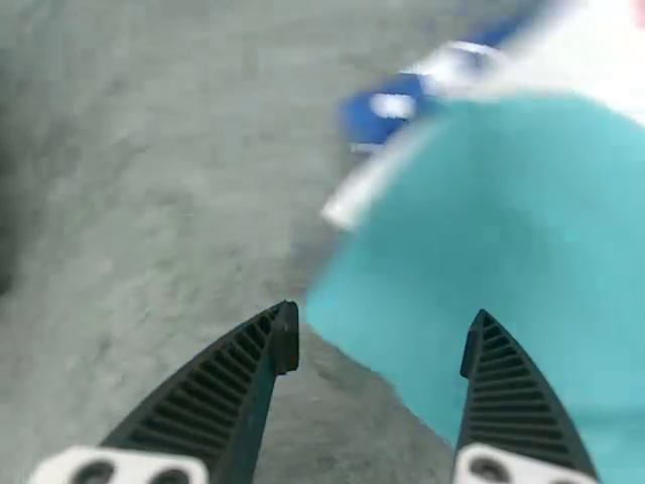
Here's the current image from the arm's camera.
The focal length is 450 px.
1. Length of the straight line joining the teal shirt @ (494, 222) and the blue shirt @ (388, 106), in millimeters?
75
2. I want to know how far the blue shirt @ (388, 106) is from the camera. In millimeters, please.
205
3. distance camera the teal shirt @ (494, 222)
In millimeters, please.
165
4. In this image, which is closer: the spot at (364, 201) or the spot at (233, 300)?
spot at (364, 201)
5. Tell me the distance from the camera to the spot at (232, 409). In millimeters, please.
92
